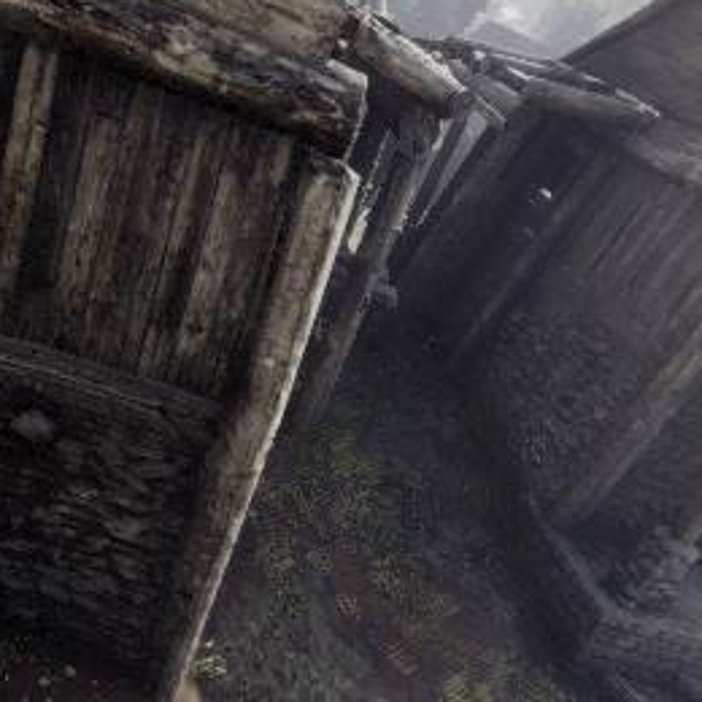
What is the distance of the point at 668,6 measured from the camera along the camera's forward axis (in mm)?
18008

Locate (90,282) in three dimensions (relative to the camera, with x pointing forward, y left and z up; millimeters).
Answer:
(6241, 1934, 487)

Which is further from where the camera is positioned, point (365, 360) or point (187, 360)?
point (365, 360)

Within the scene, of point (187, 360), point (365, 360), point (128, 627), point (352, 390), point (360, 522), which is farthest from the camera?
point (365, 360)

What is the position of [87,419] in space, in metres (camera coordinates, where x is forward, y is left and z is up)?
(6.66, 2.12, -0.56)

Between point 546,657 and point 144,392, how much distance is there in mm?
9301

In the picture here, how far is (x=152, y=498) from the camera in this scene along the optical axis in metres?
7.03

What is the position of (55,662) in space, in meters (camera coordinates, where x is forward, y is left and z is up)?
(6.97, 2.60, -2.74)

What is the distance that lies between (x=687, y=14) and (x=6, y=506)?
50.7 ft

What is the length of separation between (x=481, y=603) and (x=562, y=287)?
6532 mm

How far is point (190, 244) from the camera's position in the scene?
6276 mm

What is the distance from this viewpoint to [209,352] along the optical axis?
6.64 metres

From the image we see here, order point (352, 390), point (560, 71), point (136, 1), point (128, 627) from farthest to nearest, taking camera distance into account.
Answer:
point (560, 71), point (352, 390), point (128, 627), point (136, 1)

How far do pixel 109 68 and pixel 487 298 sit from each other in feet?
47.0

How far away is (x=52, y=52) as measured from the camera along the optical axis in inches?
222

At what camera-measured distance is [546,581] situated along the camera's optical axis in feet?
47.0

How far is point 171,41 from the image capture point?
5.74 metres

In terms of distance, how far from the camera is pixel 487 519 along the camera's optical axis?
15.6 metres

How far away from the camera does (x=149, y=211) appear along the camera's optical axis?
6.13 meters

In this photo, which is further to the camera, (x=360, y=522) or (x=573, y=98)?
(x=573, y=98)

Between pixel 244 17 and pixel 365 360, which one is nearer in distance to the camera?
pixel 244 17

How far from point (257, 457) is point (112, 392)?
1300 mm

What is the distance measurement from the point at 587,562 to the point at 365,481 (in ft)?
12.7
